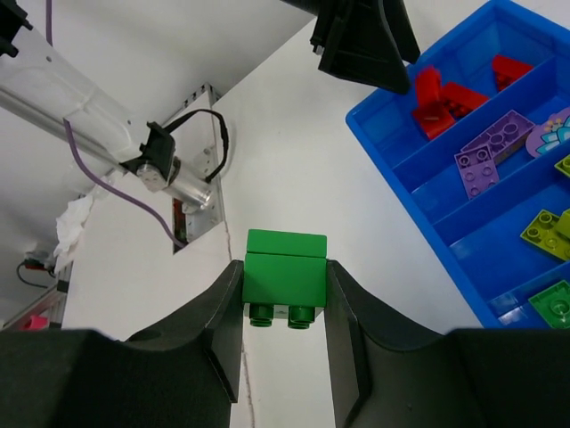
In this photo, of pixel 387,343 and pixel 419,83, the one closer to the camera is pixel 387,343.
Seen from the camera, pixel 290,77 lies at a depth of 66.5 cm.
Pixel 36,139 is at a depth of 92.9 cm.
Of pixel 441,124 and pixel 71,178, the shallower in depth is pixel 441,124.
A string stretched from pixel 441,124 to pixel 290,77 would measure 35.9 cm.
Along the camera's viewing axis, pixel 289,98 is 64.0 cm out.
